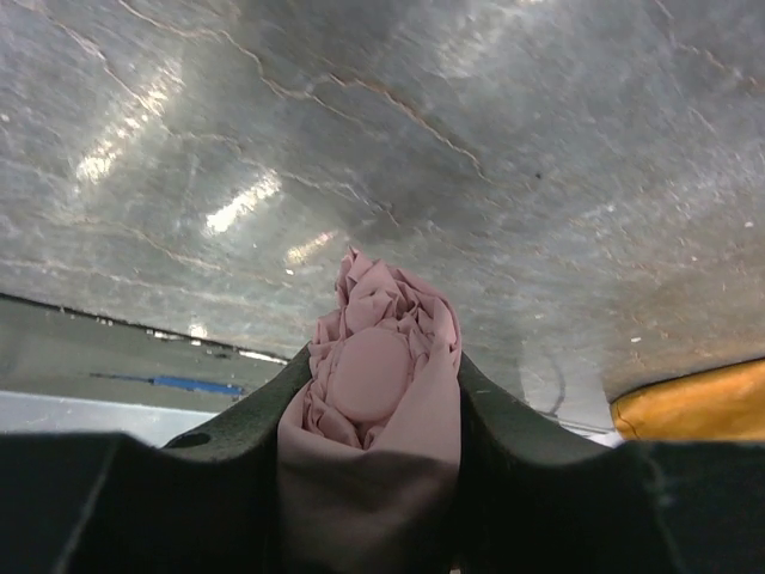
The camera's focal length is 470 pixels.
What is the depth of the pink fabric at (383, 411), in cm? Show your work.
Physical span ≈ 3.3 cm
Edges: (286, 409), (459, 414)
Span in the image = sqrt((459 - 286)^2 + (414 - 409)^2) = 173 px
Depth = focal length * physical span / span in the image = 470 * 3.3 / 173 = 9.0 cm
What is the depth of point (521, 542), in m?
0.061
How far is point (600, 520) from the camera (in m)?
0.042
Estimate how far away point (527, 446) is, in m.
0.067
